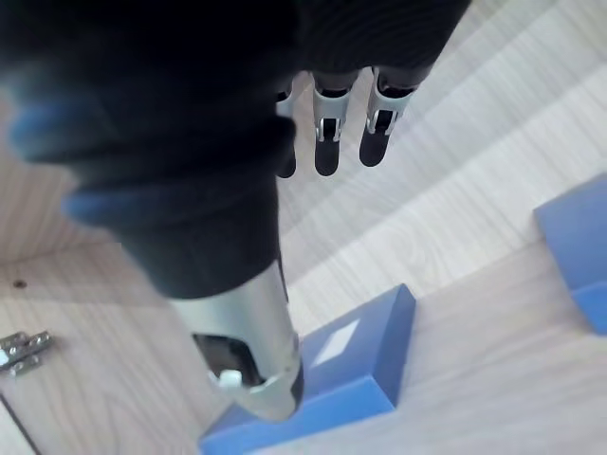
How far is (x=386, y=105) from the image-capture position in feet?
0.44

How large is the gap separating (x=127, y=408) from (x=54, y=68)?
42.5cm

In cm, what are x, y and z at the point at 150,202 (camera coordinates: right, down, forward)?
(-2.3, -0.6, 4.5)

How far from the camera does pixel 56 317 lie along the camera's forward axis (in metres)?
0.36

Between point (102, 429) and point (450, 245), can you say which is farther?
point (450, 245)

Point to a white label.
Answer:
(337, 343)

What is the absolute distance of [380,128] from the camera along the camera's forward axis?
15.2 centimetres

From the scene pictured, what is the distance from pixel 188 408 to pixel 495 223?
487mm

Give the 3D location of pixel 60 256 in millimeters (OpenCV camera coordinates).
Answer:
(-340, 26, 417)

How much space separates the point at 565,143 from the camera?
334mm

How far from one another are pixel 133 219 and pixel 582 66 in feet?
1.55

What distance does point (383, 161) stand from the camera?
1.379 feet

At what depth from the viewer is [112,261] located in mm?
466

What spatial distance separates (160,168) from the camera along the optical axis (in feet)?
0.15

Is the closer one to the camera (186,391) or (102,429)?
(102,429)

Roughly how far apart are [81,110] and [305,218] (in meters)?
0.45

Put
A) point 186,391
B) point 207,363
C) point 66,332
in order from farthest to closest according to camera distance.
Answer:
point 186,391
point 66,332
point 207,363

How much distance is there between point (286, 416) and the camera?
0.250 feet
